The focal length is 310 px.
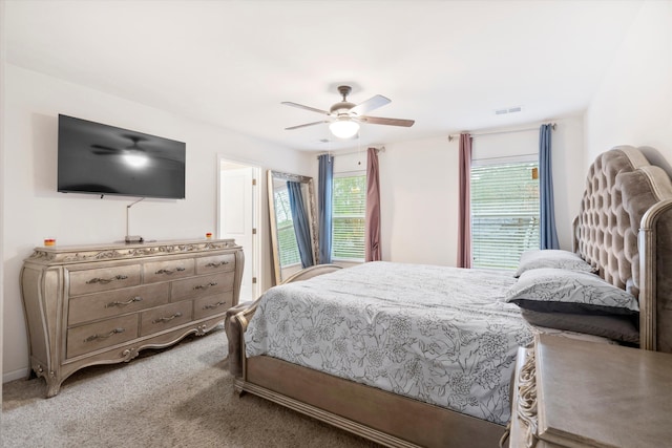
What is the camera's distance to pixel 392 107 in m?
3.40

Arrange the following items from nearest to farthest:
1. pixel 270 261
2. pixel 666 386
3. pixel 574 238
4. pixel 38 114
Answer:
pixel 666 386, pixel 38 114, pixel 574 238, pixel 270 261

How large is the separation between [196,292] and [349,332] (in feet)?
7.15

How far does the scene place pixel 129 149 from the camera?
310 cm

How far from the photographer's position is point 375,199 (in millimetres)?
4988

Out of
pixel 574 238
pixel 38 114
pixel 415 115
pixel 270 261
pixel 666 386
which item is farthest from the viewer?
pixel 270 261

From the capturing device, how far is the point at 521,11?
6.11ft

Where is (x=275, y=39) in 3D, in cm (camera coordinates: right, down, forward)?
(-43, -130, 215)

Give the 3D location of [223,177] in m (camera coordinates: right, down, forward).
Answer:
(-1.90, -0.78, 5.13)

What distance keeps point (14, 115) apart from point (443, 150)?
4.70 meters

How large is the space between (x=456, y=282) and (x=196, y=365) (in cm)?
245

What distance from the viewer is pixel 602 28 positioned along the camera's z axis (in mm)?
2031

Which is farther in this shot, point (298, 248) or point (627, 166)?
point (298, 248)

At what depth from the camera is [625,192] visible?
1.59 meters

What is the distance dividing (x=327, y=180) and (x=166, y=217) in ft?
8.94

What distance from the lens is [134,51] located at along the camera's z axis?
2.31m

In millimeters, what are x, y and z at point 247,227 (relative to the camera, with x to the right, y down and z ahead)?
(-1441, 51, 4953)

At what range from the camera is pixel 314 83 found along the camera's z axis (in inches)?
110

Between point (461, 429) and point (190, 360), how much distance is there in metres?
2.45

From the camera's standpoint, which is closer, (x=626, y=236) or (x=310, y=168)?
(x=626, y=236)

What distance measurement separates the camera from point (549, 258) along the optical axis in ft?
7.84

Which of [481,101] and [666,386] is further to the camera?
[481,101]

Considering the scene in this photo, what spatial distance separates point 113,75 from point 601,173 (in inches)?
156
